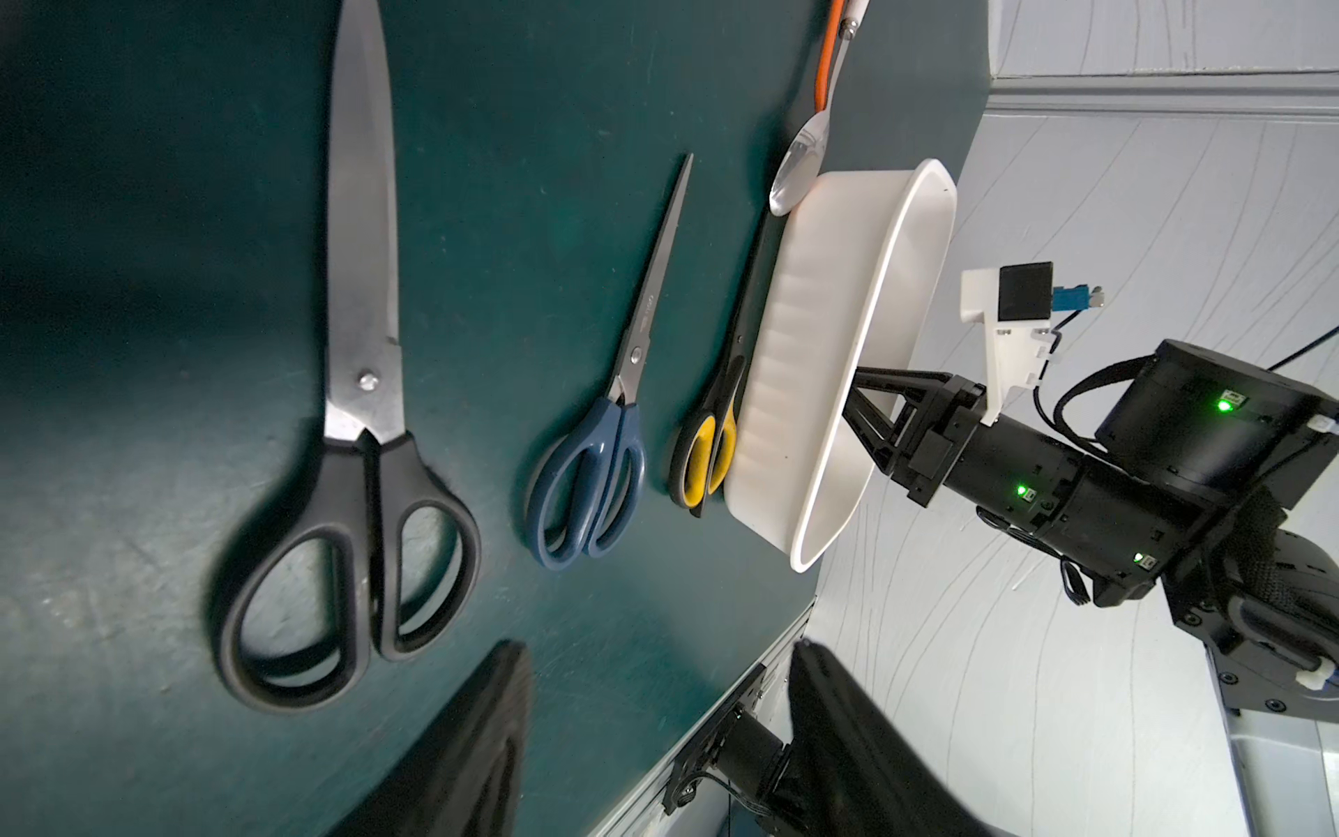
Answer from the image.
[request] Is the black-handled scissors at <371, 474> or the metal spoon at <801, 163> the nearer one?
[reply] the black-handled scissors
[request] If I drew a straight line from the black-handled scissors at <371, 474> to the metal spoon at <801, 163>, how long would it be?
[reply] approximately 23.6 cm
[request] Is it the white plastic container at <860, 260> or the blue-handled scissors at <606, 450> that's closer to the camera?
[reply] the blue-handled scissors
